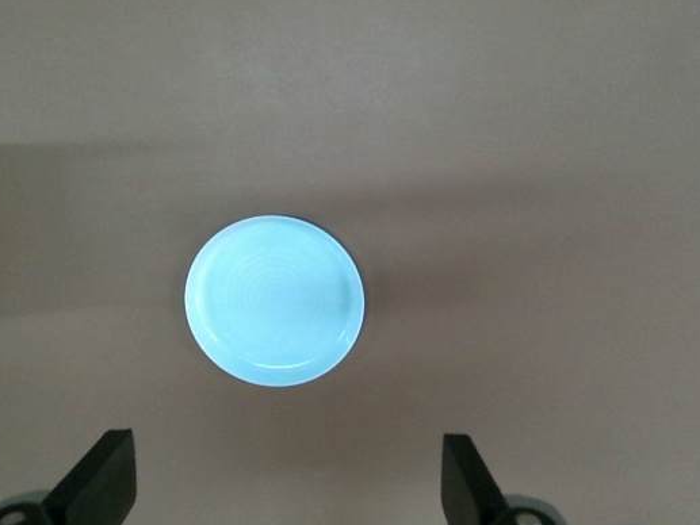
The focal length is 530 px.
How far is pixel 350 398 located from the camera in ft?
1.93

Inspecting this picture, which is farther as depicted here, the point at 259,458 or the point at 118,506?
the point at 259,458

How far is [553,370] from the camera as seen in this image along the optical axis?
1.904 ft

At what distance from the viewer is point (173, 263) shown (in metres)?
0.55

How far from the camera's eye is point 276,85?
503 mm

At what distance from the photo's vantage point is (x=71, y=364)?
0.57 meters

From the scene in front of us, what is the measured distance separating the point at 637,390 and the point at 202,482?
19.89 inches

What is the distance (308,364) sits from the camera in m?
0.56

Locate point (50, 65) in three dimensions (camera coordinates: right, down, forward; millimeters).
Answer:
(-293, -193, 495)

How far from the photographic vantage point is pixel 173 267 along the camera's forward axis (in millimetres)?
548

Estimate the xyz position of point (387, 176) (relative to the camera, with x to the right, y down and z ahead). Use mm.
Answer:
(37, -86, 526)

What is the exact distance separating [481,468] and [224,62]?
46.8 centimetres

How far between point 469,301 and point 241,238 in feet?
0.81

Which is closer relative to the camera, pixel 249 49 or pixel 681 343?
pixel 249 49

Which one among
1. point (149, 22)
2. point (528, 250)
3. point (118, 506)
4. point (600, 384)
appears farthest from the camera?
point (600, 384)

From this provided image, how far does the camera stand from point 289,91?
505mm

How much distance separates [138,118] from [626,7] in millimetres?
476

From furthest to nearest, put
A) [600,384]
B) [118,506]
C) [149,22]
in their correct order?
[600,384], [149,22], [118,506]

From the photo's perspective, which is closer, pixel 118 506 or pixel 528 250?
pixel 118 506

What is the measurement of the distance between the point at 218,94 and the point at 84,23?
0.14 metres

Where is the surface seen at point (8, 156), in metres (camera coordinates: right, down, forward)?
(-0.349, -0.109, 0.516)

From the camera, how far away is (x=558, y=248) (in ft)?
1.79

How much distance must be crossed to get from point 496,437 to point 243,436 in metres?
0.29
